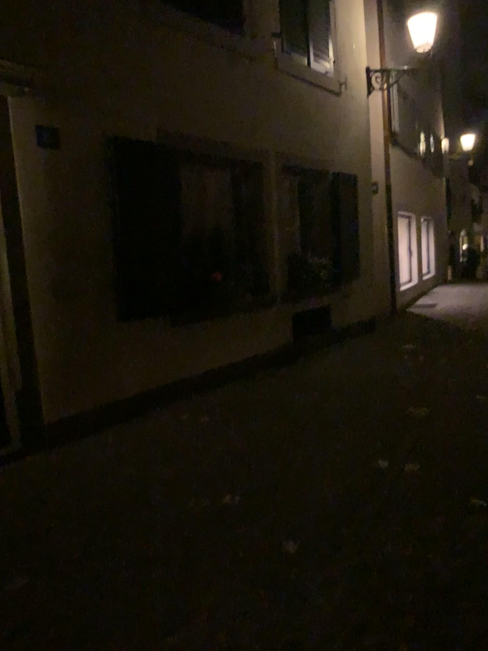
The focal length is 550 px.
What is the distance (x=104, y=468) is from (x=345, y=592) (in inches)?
75.8

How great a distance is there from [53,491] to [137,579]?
43.6 inches

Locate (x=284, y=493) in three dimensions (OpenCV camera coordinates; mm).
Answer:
(249, 1042, 3277)

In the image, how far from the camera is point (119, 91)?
4.57 meters

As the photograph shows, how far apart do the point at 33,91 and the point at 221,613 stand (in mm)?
3560

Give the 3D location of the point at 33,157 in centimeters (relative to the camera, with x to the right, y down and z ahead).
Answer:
(-150, -115, 394)

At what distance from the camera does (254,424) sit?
440cm

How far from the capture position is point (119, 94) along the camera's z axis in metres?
4.57

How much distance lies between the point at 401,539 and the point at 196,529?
1052 mm

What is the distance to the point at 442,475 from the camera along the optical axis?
11.1ft

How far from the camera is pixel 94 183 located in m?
4.41

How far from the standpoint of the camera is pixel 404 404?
4.75 metres

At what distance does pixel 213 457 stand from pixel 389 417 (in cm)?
154

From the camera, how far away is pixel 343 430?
4.25 metres

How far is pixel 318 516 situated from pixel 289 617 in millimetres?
789

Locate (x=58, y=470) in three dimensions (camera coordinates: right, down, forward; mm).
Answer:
(-1233, 1016, 3676)

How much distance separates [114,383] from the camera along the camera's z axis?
466 cm

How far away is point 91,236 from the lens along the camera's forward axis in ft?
14.5
